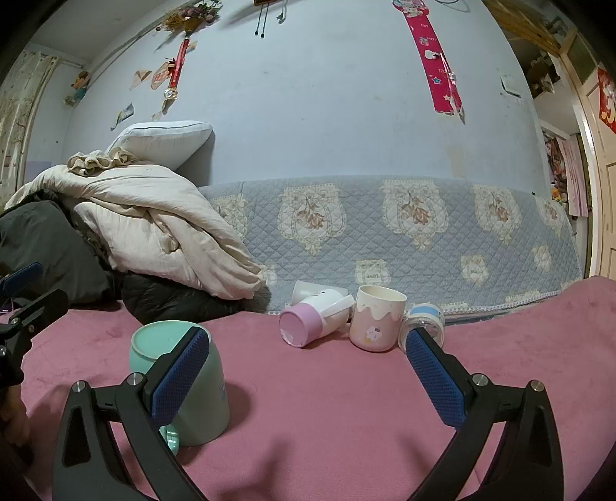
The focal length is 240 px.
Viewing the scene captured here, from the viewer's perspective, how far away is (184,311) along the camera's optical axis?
39.1cm

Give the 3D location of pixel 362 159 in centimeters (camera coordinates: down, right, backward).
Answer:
(-32.0, 17.4, -69.4)

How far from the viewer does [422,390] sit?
0.242 meters

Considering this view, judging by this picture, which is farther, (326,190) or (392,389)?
(326,190)

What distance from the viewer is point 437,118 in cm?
61.8

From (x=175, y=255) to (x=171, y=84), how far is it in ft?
3.320

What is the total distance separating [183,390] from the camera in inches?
3.02

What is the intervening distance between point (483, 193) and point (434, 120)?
0.983 ft

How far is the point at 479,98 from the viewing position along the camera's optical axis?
21.96 inches

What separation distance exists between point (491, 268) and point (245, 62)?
1177 mm

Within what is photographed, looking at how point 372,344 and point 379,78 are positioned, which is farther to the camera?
point 379,78

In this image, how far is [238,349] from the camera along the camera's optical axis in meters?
0.324

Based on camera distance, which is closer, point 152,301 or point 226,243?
point 152,301

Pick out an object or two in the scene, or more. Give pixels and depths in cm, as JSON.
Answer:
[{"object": "cream mug", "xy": [377, 318], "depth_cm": 33.5}, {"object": "pink cup", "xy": [308, 322], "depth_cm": 33.9}]

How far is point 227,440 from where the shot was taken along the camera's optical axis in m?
0.156

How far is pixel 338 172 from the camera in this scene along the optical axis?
71.5 centimetres

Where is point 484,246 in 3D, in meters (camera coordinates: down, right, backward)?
(-0.036, 0.497, -0.531)

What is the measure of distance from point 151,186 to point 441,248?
733 mm
